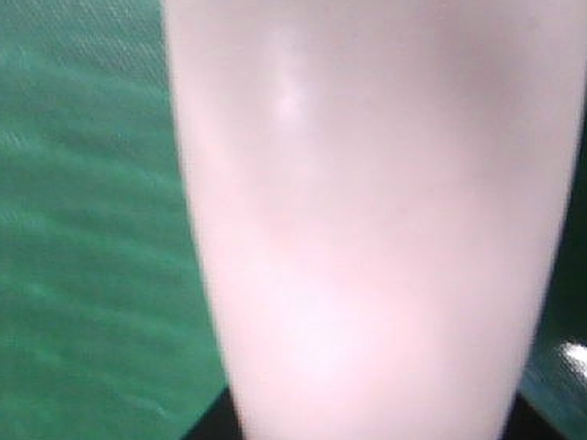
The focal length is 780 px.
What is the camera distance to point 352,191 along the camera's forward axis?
0.234 ft

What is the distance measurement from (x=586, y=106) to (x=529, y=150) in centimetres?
8.1

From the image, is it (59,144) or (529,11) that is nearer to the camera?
(529,11)

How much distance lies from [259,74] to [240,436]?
0.04 m

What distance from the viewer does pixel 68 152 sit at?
187mm

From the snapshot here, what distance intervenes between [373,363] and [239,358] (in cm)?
1.7

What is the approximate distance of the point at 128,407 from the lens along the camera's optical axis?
0.22 metres

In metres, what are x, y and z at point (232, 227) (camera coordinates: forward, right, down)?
(0.077, -0.006, 0.001)

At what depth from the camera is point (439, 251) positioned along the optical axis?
0.07 m

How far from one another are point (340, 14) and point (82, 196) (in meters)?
0.14

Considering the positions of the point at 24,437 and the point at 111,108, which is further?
the point at 24,437

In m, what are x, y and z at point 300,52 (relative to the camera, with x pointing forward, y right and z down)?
(0.069, 0.001, -0.015)

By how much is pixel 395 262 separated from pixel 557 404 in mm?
141

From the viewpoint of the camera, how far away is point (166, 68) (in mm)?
171

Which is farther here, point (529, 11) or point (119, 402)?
point (119, 402)

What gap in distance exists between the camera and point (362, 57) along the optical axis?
6.8 centimetres

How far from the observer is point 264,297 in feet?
0.26

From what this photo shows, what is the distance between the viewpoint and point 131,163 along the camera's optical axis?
0.608ft

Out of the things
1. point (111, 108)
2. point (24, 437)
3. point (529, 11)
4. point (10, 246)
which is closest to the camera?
point (529, 11)

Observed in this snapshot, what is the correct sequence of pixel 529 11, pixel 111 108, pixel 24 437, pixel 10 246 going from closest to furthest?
1. pixel 529 11
2. pixel 111 108
3. pixel 10 246
4. pixel 24 437

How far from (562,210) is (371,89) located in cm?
2.7

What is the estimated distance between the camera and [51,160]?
18.9 cm

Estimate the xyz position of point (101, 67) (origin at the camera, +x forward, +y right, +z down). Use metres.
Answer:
(0.176, -0.042, -0.034)
